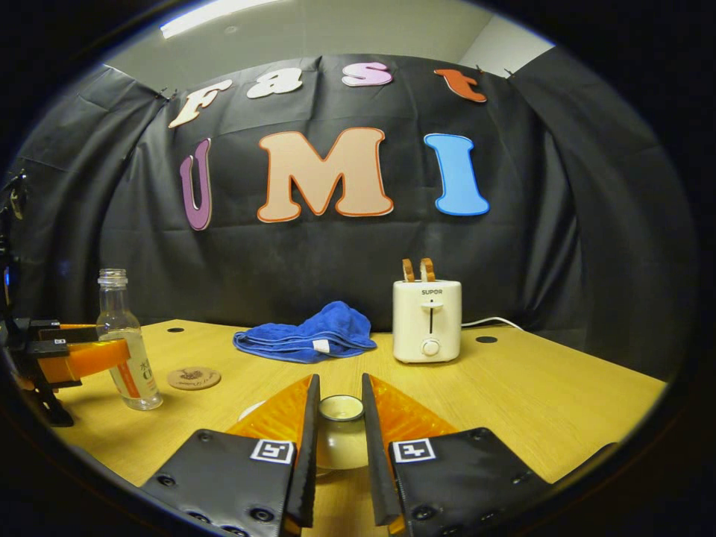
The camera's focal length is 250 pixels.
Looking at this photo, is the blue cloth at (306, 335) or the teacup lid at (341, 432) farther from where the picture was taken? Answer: The blue cloth.
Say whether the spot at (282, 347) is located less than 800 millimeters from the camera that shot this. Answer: Yes.
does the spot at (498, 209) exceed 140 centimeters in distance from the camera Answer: No.
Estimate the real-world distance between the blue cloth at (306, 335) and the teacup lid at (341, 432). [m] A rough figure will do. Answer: Roughly 0.46 meters.
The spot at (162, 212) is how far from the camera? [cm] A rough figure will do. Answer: Roughly 58 centimeters.
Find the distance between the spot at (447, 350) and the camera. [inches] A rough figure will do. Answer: Roughly 16 inches.
